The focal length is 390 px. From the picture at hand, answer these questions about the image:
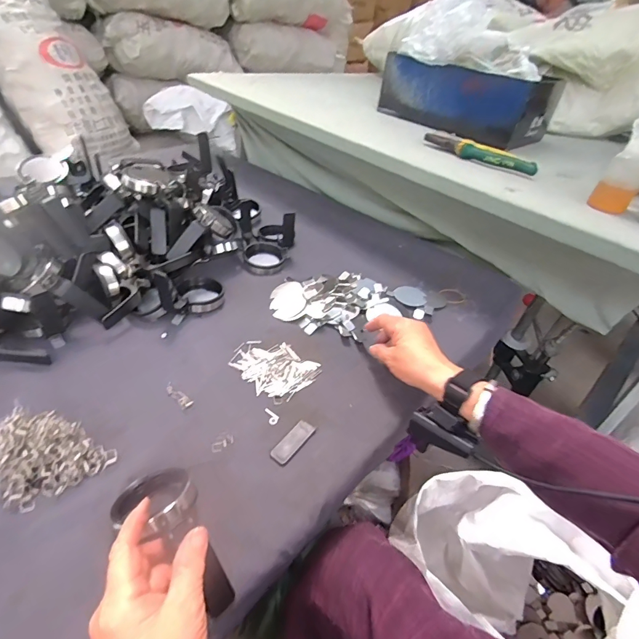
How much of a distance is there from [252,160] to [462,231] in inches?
26.48

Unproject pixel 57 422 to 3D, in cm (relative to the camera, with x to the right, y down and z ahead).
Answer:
(-25.8, 10.1, 38.6)

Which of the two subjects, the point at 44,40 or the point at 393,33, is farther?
the point at 44,40

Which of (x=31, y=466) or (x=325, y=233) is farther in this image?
(x=325, y=233)

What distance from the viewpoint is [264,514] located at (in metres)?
0.375

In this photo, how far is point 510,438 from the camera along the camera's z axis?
0.373 meters

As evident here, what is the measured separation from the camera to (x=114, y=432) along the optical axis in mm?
427

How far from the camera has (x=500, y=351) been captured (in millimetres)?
1052

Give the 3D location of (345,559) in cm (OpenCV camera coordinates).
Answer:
(2.7, 25.2, 41.3)

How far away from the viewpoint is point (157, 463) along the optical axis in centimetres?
39.9

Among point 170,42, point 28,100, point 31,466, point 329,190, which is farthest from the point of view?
point 170,42

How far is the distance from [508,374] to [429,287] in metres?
0.488

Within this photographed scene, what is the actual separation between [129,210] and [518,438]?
58.3 cm

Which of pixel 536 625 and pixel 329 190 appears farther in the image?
pixel 329 190

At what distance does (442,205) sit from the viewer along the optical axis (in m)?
0.677

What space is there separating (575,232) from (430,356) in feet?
0.848

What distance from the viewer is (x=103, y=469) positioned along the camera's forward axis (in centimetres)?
39.4

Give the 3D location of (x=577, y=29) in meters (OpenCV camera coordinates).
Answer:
(0.563, -0.632, 0.857)

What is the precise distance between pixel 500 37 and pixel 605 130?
0.372 m

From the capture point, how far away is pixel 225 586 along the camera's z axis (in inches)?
12.83

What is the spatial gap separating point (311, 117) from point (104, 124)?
1.556 metres

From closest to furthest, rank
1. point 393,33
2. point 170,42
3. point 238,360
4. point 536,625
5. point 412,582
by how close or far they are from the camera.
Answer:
point 412,582 → point 238,360 → point 536,625 → point 393,33 → point 170,42

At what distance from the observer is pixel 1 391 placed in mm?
450
